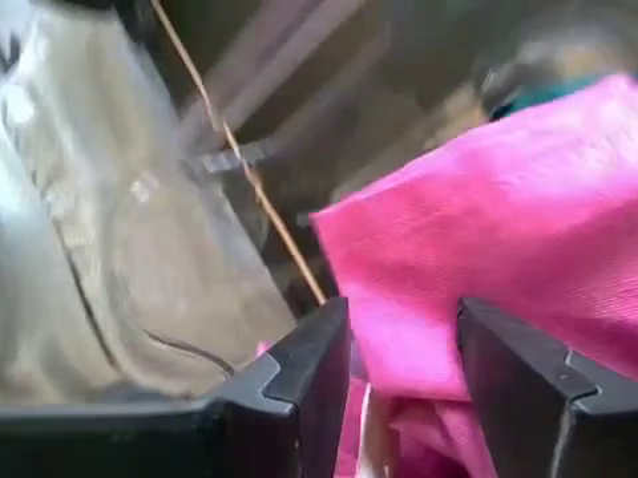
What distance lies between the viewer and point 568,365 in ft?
0.209

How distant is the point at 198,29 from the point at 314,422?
23.9 cm

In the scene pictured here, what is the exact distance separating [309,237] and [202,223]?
0.247 m

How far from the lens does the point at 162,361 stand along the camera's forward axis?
1.720 feet

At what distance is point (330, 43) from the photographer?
0.669 feet

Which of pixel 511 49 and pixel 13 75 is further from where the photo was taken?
pixel 13 75

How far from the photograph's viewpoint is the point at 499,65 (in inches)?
6.49

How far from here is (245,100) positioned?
23.9 centimetres

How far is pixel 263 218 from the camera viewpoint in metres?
0.251

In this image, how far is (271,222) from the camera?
249 millimetres

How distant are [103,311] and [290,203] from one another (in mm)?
350

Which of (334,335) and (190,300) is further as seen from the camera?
(190,300)

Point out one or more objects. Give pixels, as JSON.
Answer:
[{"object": "magenta towel", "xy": [574, 225]}]

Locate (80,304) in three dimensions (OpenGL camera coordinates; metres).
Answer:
(-0.256, -0.071, -0.500)

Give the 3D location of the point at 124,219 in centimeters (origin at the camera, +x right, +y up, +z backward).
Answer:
(-20.1, 2.0, -47.7)

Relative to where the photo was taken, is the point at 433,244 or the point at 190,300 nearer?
the point at 433,244

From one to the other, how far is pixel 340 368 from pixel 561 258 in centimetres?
6.0

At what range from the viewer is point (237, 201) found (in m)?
0.259
